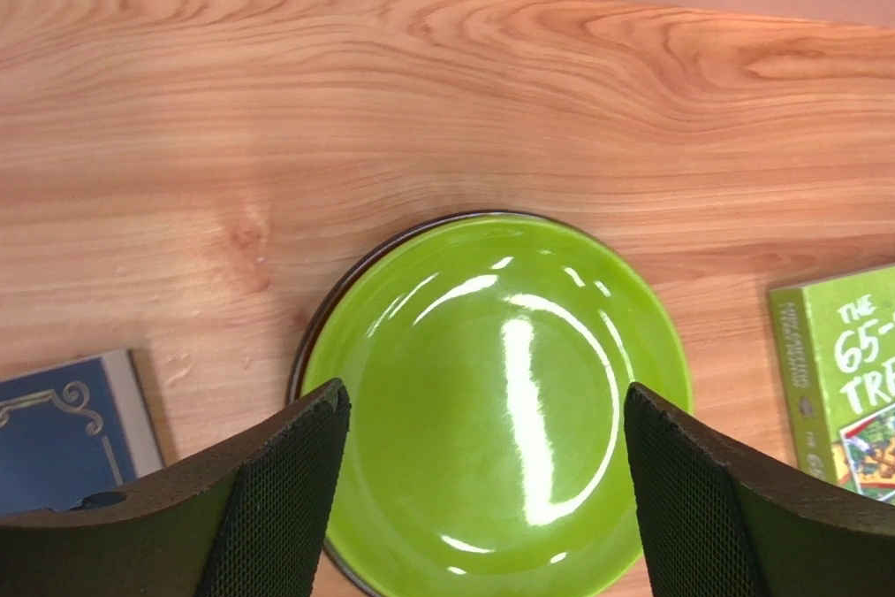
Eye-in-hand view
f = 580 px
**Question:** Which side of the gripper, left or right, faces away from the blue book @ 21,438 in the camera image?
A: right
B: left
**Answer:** A

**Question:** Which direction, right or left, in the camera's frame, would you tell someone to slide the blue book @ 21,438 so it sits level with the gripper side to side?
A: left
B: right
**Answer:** B

